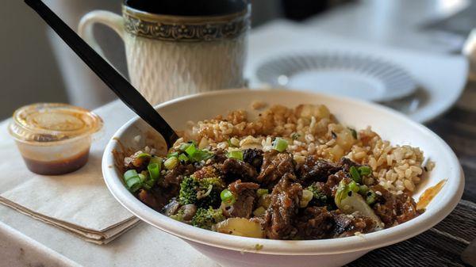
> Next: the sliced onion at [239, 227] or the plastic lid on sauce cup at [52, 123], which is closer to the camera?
the sliced onion
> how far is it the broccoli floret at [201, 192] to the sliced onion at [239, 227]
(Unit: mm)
approx. 38 millimeters
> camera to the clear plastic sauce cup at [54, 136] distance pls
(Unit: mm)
approx. 487 millimeters
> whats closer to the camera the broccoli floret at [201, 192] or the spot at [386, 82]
the broccoli floret at [201, 192]
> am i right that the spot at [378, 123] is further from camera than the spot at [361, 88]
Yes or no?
no
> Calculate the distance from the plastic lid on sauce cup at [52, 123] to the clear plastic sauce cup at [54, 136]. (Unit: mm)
approx. 14 millimeters
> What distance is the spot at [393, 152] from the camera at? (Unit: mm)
approx. 472 millimeters
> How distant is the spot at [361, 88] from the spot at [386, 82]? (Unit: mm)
approx. 24 millimeters
